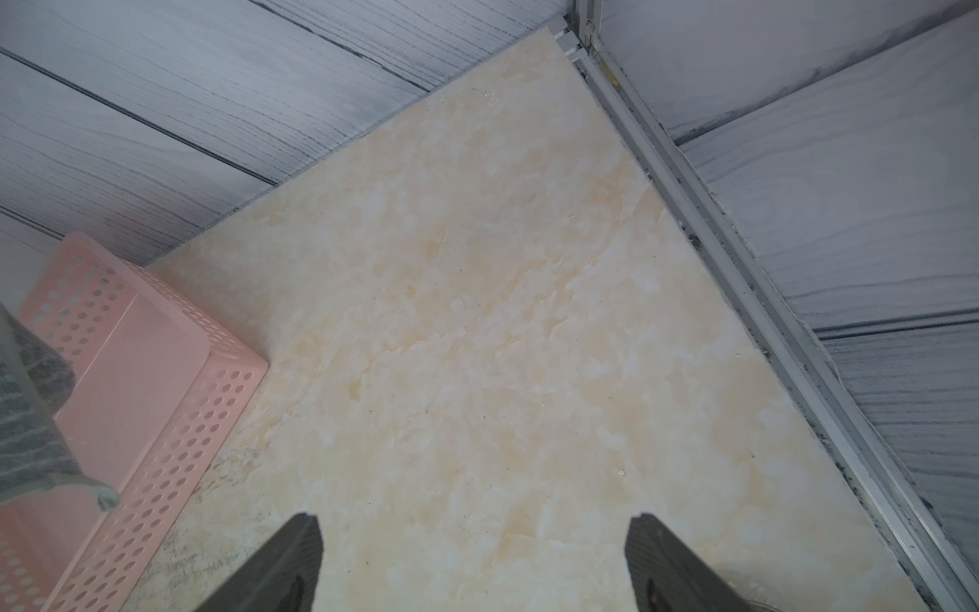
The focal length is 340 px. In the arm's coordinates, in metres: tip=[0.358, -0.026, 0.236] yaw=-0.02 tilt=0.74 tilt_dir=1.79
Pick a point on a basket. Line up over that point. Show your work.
Basket: pixel (175, 425)
Spot straight below the gripper: (538, 444)
Gap right in the image ~ -0.324 m
Gap up in the image ~ 0.013 m
Image right, in the arm's axes = (cos(yaw), sin(yaw)) = (cos(-0.02), sin(-0.02)) = (1.000, -0.020)
Image up, in the arm's axes = (-sin(yaw), cos(yaw)) = (0.020, 1.000)
Move = gap right * image right + gap up * image up = -0.324 * (1.000, -0.020) + 0.013 * (0.020, 1.000) = (-0.324, 0.019) m
New position = tip + move = (0.358, -0.026) + (-0.324, 0.019) = (0.034, -0.007) m
Length of the move = sqrt((-0.324)**2 + 0.019**2) = 0.325 m
Lined up to begin with (within 0.02 m)? 0.325 >= 0.02, so no
